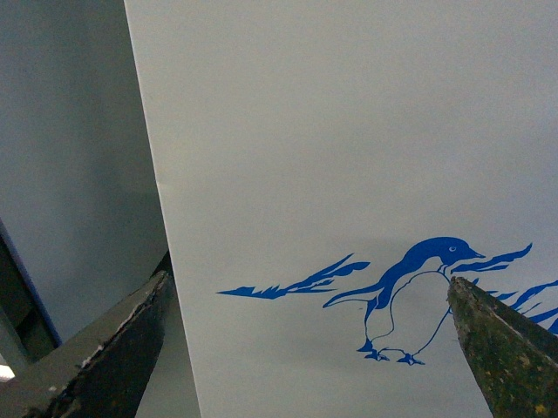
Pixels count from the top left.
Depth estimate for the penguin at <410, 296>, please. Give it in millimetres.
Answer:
242 mm
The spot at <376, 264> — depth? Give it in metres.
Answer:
0.230 m
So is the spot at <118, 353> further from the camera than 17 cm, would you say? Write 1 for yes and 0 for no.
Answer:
0
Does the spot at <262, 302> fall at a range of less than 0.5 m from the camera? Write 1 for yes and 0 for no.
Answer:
1
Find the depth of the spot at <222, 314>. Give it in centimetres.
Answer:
27.8 cm
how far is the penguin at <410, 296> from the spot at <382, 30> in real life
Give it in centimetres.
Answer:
17.0 cm
